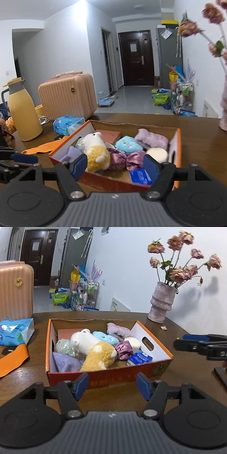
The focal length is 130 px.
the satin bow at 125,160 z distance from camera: 0.3 m.
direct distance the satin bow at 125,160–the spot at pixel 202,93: 1.5 m.
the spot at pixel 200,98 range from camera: 1.4 m.
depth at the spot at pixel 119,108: 2.9 m.
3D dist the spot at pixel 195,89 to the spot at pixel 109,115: 1.6 m.
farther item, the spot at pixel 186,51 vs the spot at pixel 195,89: The spot at pixel 186,51.
